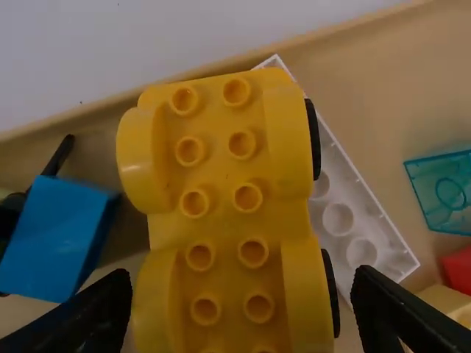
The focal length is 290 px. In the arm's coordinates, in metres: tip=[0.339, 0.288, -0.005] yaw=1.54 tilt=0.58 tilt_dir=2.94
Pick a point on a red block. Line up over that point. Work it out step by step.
Red block: pixel (457, 264)
Where the gripper would land: (243, 283)
Offset right in the image ≈ 0.088 m
Offset up in the image ≈ 0.002 m
Image right, in the arm's axes = (cos(yaw), sin(yaw)) = (cos(1.54), sin(1.54)) = (0.031, 1.000)
Image up, in the arm's axes = (-sin(yaw), cos(yaw)) = (-1.000, 0.031)
Move = offset right × image right + offset up × image up = 0.088 × (0.031, 1.000) + 0.002 × (-1.000, 0.031) = (0.001, 0.088) m
Target = tip + move = (0.339, 0.288) + (0.001, 0.088) = (0.340, 0.376) m
Length of the move = √(0.001² + 0.088²) = 0.088 m
Lined up already (within 0.02 m)? 0.088 ≥ 0.02, so no
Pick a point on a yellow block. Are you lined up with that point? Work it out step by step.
Yellow block: pixel (213, 150)
Where the gripper would land: (243, 283)
Offset right in the image ≈ -0.010 m
Offset up in the image ≈ 0.041 m
Image right, in the arm's axes = (cos(yaw), sin(yaw)) = (cos(1.54), sin(1.54)) = (0.031, 1.000)
Image up, in the arm's axes = (-sin(yaw), cos(yaw)) = (-1.000, 0.031)
Move = offset right × image right + offset up × image up = -0.010 × (0.031, 1.000) + 0.041 × (-1.000, 0.031) = (-0.041, -0.009) m
Target = tip + move = (0.339, 0.288) + (-0.041, -0.009) = (0.298, 0.279) m
Length of the move = √((-0.041)² + (-0.009)²) = 0.042 m
Lined up (within 0.02 m)? 0.042 ≥ 0.02, so no
